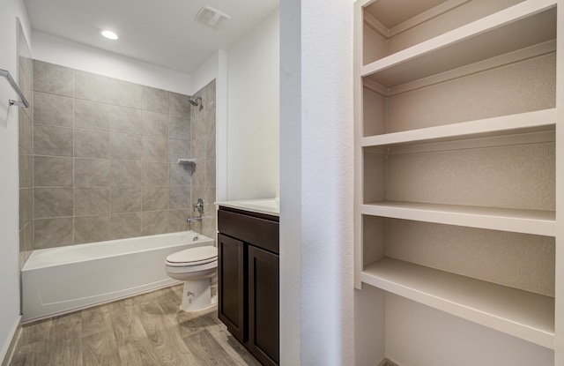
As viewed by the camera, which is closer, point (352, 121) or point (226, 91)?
point (352, 121)

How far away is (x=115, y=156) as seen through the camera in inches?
110

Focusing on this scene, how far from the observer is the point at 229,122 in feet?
8.73

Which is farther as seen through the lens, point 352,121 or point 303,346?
point 352,121

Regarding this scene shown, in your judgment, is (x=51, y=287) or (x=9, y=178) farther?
(x=51, y=287)

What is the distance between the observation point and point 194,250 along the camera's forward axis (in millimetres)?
2258

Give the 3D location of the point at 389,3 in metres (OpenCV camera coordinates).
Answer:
(0.48, -0.80, 1.08)

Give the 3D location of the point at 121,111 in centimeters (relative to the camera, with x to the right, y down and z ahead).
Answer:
(-186, -83, 281)

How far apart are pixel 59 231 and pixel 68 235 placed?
0.08m

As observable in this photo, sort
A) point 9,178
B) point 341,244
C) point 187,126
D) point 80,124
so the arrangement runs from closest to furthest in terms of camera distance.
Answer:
1. point 341,244
2. point 9,178
3. point 80,124
4. point 187,126

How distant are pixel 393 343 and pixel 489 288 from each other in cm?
61

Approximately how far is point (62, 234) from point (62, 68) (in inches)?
66.5

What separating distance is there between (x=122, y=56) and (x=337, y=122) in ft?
9.80

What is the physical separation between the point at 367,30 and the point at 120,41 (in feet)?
8.43

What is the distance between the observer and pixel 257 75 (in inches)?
87.6

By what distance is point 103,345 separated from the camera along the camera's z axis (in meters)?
1.64

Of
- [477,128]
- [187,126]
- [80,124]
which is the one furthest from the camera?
[187,126]

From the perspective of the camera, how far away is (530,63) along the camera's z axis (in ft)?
2.94

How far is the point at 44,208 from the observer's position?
2.39 meters

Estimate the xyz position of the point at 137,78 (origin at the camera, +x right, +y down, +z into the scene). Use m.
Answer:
(-1.73, -1.25, 2.89)

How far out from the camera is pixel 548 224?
0.67 m

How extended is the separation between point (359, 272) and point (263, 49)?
6.55 feet

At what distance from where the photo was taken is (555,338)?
2.14 ft
